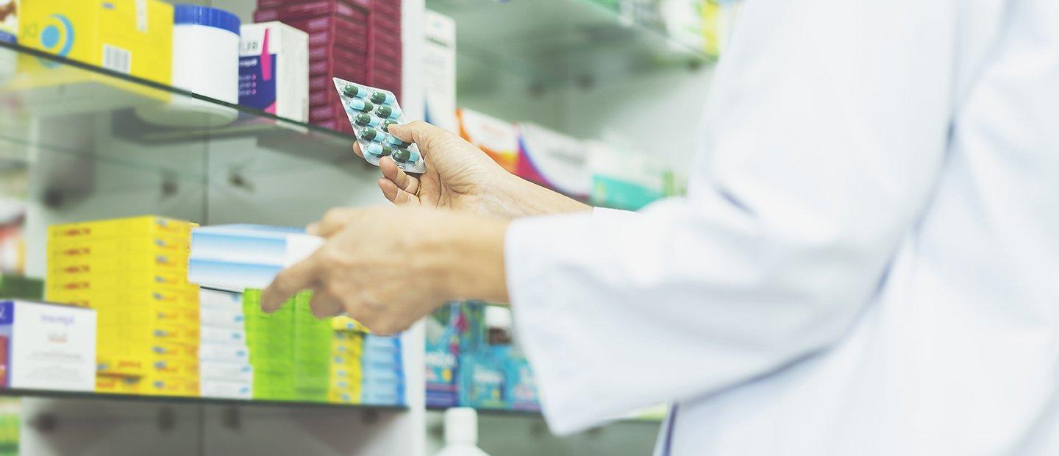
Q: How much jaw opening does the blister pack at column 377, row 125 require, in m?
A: 0.038m
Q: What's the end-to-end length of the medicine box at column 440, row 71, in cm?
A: 12.7cm
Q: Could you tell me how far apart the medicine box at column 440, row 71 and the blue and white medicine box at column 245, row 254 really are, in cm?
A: 78.2cm
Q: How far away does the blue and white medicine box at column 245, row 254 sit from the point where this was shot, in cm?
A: 119.6cm
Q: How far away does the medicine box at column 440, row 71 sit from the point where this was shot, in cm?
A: 194.8cm
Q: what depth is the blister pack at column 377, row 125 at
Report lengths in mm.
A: 1240mm
